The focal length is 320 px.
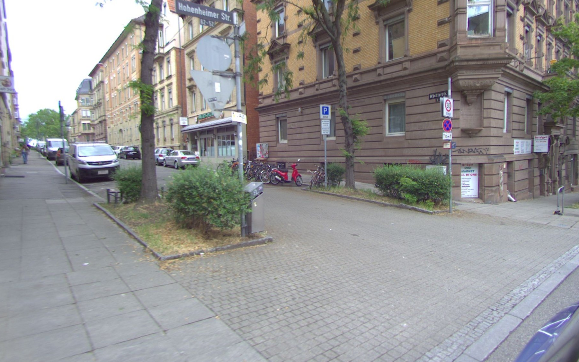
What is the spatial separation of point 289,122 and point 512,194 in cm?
1313

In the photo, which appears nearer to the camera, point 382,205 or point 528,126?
point 382,205

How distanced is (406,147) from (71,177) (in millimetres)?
18512

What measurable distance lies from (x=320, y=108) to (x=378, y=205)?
4.62m

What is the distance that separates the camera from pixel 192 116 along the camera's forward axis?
33.5m

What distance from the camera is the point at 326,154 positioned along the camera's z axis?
19018 millimetres

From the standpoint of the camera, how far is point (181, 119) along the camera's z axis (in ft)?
111

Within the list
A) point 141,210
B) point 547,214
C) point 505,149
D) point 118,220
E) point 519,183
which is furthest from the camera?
point 519,183

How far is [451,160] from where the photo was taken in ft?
43.8

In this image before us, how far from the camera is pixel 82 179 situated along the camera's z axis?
17.2 m

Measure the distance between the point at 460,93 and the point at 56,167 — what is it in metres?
28.4

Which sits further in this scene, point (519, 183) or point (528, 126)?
point (528, 126)

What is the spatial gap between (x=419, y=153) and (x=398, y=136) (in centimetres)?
134

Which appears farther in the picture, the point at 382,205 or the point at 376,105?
the point at 376,105

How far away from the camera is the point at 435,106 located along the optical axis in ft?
48.5

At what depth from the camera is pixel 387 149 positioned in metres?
15.8

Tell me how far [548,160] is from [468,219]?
14071 millimetres

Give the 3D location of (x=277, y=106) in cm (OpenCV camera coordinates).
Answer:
(-83, -501, 2222)

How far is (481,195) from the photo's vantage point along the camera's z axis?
1357 cm

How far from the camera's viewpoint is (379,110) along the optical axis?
16.0 meters

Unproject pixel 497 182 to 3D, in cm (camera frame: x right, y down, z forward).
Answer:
(866, 4, 1321)

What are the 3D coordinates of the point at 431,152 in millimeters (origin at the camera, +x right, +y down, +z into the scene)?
(6307, -1238, 14118)

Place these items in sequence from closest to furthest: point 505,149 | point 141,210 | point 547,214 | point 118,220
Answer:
1. point 118,220
2. point 141,210
3. point 547,214
4. point 505,149
